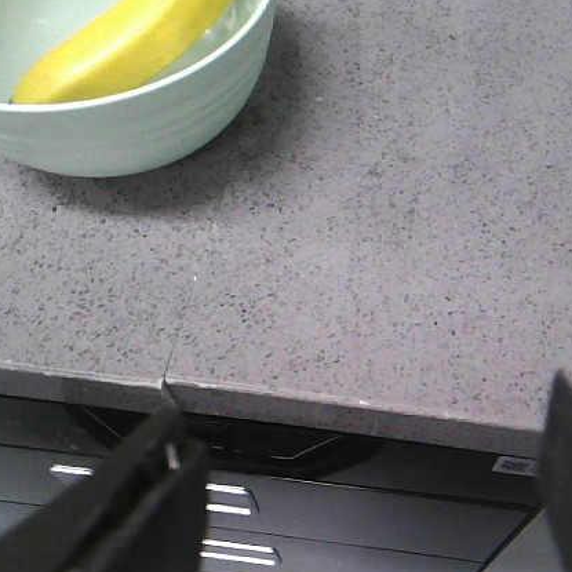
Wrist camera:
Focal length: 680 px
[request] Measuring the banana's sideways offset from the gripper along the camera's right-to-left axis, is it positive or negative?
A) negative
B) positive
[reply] B
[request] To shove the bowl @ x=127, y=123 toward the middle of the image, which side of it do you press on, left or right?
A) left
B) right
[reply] A
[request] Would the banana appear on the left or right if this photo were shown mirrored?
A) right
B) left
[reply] A
